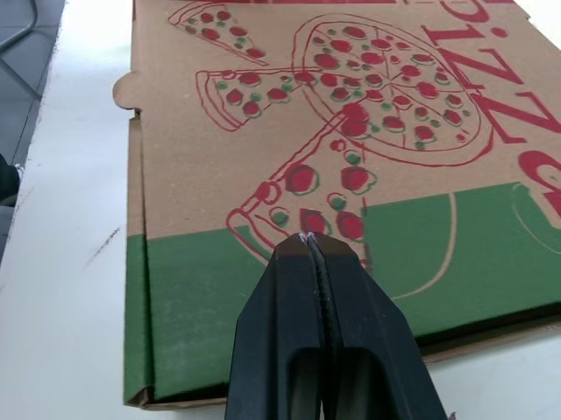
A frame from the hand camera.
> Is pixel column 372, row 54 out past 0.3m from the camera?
nope
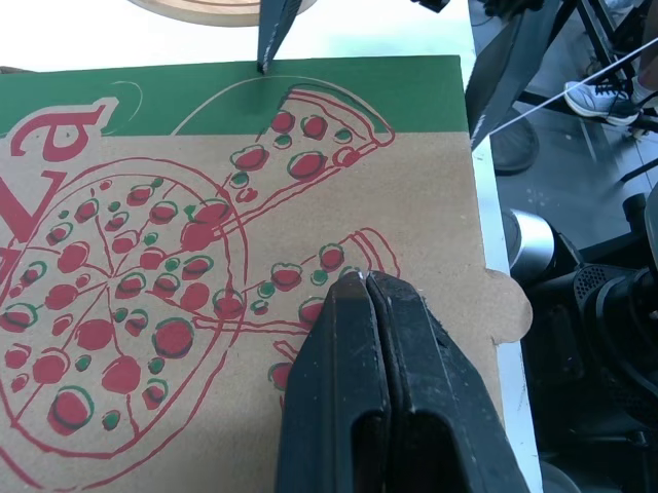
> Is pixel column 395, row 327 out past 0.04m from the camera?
yep
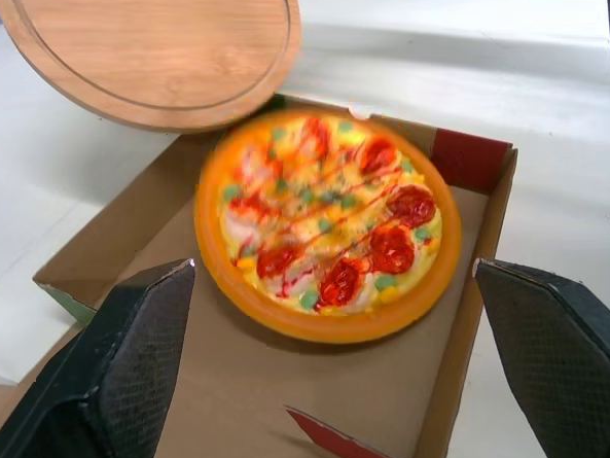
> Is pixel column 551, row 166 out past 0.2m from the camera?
yep
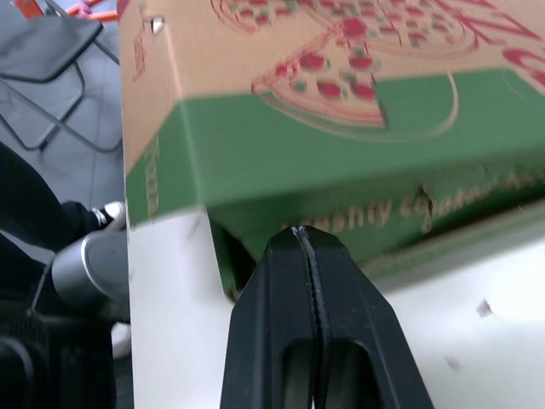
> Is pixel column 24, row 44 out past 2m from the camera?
nope
